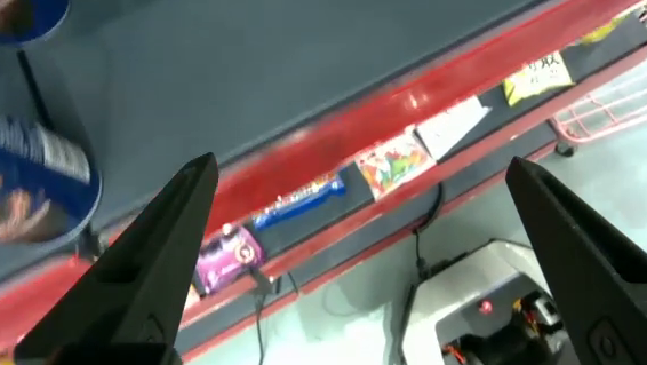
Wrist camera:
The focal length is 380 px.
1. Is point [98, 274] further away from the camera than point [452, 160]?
no
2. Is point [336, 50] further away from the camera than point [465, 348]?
no
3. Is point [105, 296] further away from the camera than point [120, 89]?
no
